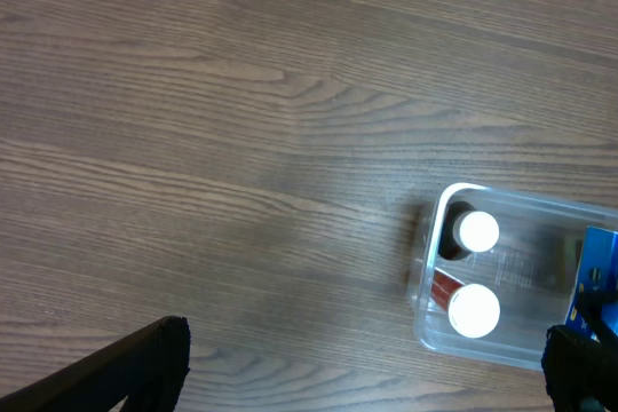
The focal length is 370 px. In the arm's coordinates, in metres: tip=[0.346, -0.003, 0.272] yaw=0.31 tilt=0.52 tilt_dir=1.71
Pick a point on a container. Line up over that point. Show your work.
Container: pixel (525, 269)
Going straight down, the gripper lands at: (337, 256)
Offset right in the image ≈ 0.198 m
Offset up in the image ≈ -0.013 m
Image right, in the arm's axes = (cos(yaw), sin(yaw)) = (cos(0.31), sin(0.31)) = (0.952, 0.305)
Image up, in the arm's axes = (-sin(yaw), cos(yaw)) = (-0.305, 0.952)
Move = offset right × image right + offset up × image up = 0.198 × (0.952, 0.305) + (-0.013) × (-0.305, 0.952) = (0.192, 0.048) m
Target = tip + move = (0.346, -0.003) + (0.192, 0.048) = (0.538, 0.045) m
Distance to move = √(0.192² + 0.048²) = 0.198 m
Lined up before moving (within 0.02 m)? 0.198 ≥ 0.02, so no
